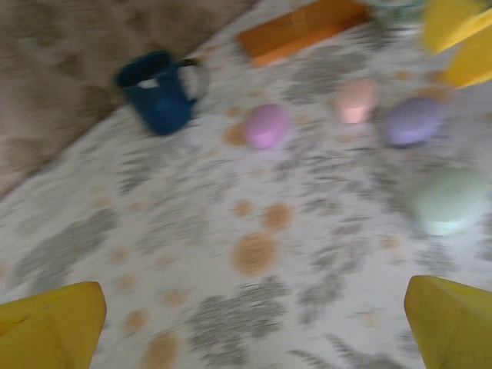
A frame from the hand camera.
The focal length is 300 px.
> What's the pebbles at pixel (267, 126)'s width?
about 5.9 cm
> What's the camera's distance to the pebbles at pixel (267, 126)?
about 33.7 cm
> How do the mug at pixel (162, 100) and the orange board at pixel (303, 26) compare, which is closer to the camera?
the mug
